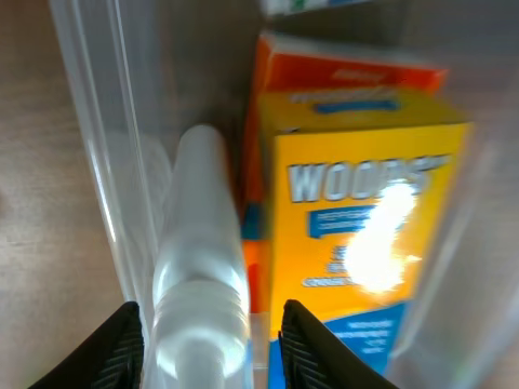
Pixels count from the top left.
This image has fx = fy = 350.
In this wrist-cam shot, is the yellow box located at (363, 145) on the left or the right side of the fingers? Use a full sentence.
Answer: Compared with the jaws, the yellow box located at (363, 145) is off to the right.
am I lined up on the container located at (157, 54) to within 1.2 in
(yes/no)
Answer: no
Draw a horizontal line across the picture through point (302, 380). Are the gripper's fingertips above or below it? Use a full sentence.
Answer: In the picture, the gripper's fingertips are above point (302, 380).
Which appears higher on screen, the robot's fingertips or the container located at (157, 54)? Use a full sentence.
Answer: The container located at (157, 54) is higher in the image.
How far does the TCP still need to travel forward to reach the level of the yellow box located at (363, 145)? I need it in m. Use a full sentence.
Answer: Projected onto the approach axis, the distance from the fingertips to the yellow box located at (363, 145) comes to 0.025 m.
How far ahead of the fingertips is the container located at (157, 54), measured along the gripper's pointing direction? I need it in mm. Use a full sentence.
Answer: The along-axis distance from the fingertips to the container located at (157, 54) works out to 109 mm.
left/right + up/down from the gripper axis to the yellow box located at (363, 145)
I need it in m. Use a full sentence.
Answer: In the tool frame, pointing the fingers straight at the yellow box located at (363, 145) calls for a shift of 0.043 m to the right and 0.041 m up.
